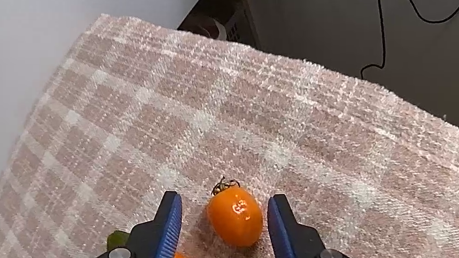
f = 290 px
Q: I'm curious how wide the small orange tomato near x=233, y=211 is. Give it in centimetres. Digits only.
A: 3.0
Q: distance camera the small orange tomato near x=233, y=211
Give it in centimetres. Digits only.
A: 12.6
